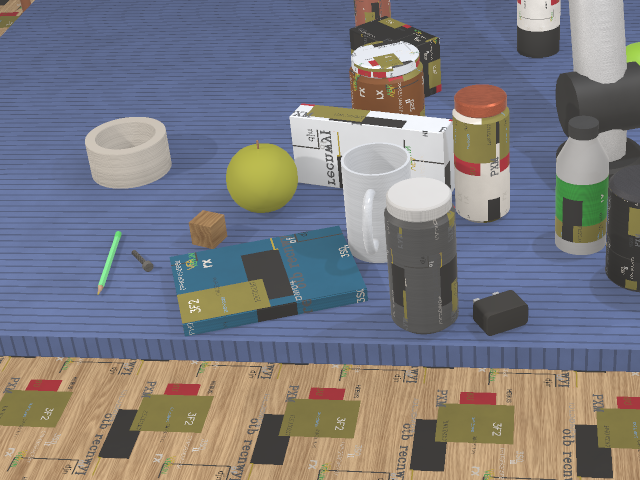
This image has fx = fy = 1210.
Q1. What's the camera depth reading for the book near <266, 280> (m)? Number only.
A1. 1.26

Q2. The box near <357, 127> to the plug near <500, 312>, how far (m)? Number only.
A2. 0.33

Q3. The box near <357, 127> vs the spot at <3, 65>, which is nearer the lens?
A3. box near <357, 127>

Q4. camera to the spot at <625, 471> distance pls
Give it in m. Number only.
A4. 2.28

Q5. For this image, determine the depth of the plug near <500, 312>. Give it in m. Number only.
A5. 1.16

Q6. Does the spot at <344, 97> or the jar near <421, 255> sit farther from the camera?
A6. spot at <344, 97>

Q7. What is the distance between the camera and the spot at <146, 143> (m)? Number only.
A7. 1.48

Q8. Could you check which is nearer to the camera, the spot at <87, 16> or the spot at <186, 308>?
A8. spot at <186, 308>

